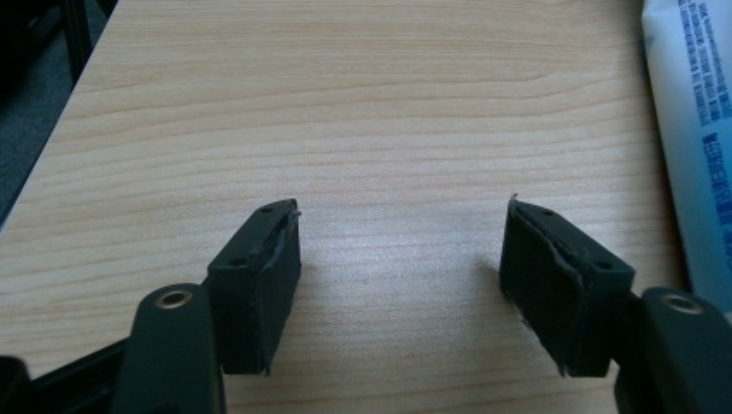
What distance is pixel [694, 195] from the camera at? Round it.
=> 4 inches
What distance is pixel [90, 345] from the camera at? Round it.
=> 4 inches
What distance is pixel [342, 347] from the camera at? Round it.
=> 4 inches
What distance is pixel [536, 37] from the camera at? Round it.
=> 6 inches
